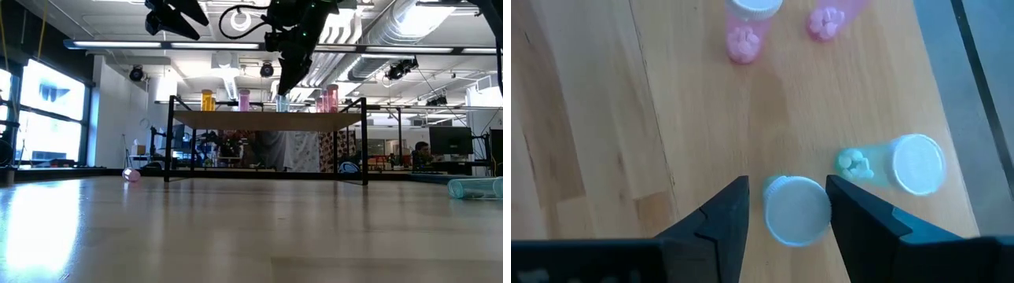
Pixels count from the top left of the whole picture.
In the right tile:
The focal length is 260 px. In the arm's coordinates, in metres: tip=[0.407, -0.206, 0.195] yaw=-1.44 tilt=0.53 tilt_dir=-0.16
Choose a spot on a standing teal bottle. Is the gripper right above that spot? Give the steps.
Standing teal bottle: pixel (796, 211)
Where the gripper would land: (792, 185)
Error right in the image: about -0.002 m
Error up in the image: about -0.010 m
Image right, in the arm's axes = (cos(yaw), sin(yaw)) = (cos(-1.44), sin(-1.44)) = (0.130, -0.991)
Image up, in the arm's axes = (-sin(yaw), cos(yaw)) = (0.991, 0.130)
Move = error right * image right + error up * image up = -0.002 * (0.130, -0.991) + (-0.010) * (0.991, 0.130) = (-0.010, 0.001) m
Goal = tip + move = (0.407, -0.206) + (-0.010, 0.001) = (0.397, -0.205) m
Distance to move = sqrt((-0.010)^2 + 0.001^2) = 0.010 m
Lined up (within 0.02 m)? 0.010 < 0.02, so yes
